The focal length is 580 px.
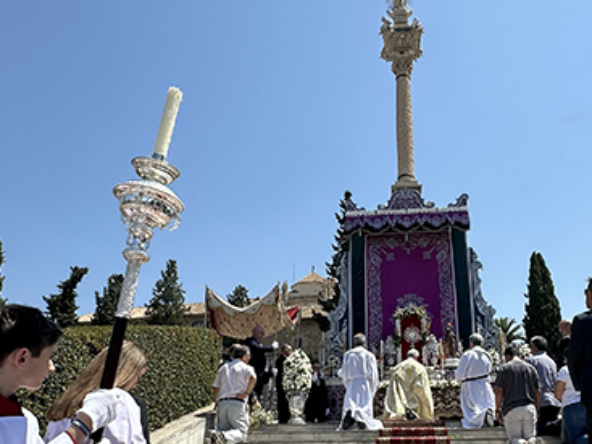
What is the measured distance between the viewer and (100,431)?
281 cm

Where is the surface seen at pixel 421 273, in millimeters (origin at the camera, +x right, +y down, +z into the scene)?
(4204, 1724, 18943)

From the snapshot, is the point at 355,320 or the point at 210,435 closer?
the point at 210,435

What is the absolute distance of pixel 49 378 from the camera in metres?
7.65

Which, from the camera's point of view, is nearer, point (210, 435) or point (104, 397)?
point (104, 397)

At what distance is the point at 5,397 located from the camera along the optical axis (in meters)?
2.41

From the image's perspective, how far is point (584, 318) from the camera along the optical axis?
454 cm

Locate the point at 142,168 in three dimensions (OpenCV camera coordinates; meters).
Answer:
(-0.77, -0.27, 3.08)

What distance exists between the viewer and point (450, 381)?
13.1m

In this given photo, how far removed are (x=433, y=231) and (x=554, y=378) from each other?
1009 centimetres

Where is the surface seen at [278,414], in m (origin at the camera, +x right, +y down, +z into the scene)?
(-0.32, 3.87, 11.90)

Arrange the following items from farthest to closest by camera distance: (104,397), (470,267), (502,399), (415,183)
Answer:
(415,183) → (470,267) → (502,399) → (104,397)

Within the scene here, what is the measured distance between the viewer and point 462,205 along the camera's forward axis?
1867 centimetres

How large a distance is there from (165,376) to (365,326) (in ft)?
30.0

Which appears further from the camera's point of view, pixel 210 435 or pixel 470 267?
pixel 470 267

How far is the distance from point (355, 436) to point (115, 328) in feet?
24.1

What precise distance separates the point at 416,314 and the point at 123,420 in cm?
1563

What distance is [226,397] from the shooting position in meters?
9.30

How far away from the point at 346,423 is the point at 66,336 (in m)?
5.33

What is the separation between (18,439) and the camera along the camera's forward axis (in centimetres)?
232

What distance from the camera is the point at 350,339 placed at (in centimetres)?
1842

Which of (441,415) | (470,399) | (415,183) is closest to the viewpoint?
(470,399)

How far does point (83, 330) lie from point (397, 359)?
10941 millimetres
